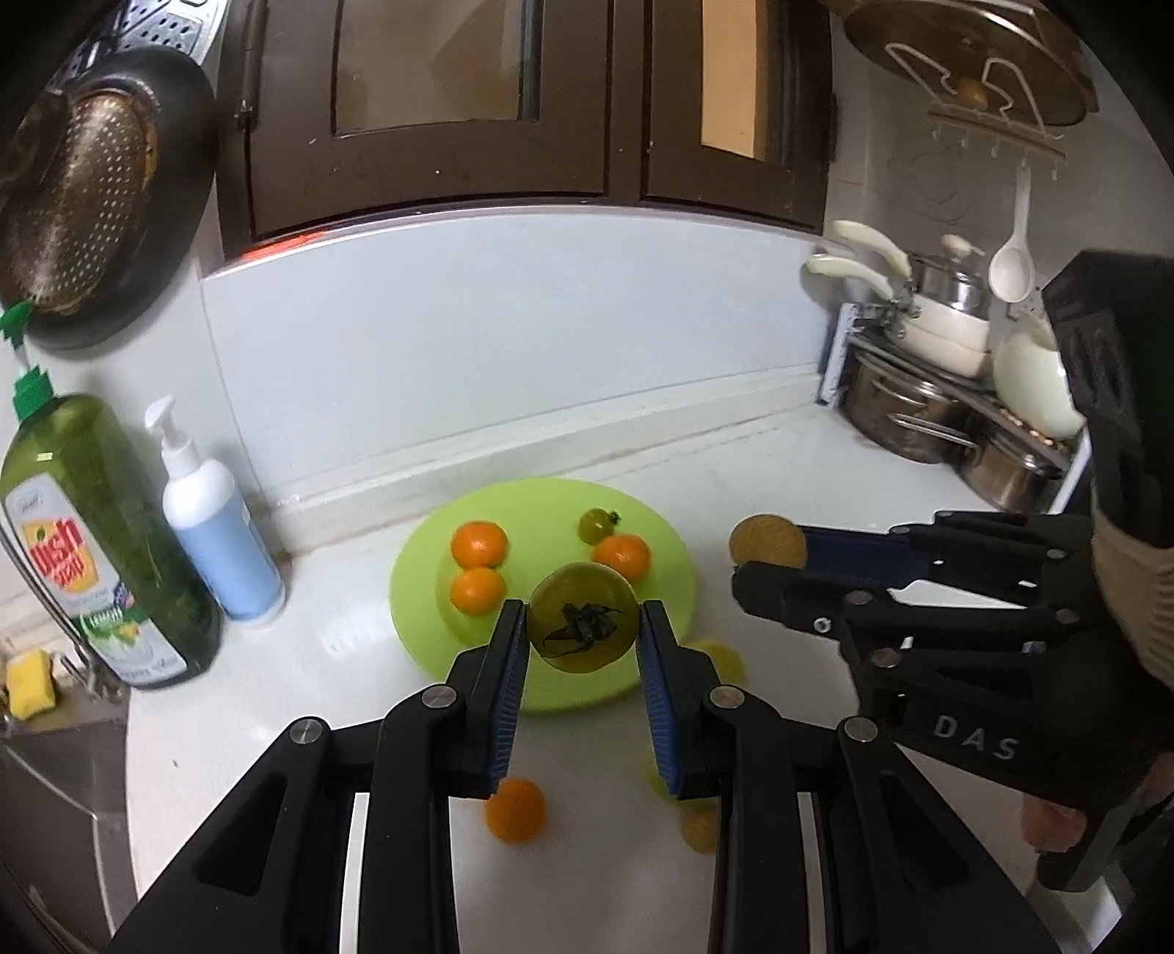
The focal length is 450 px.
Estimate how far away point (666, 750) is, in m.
0.075
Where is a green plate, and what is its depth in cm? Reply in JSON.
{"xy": [434, 588], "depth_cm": 31.2}
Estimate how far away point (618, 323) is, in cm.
40.8
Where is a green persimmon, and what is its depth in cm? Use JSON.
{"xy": [584, 621], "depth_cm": 10.6}
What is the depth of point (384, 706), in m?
0.247
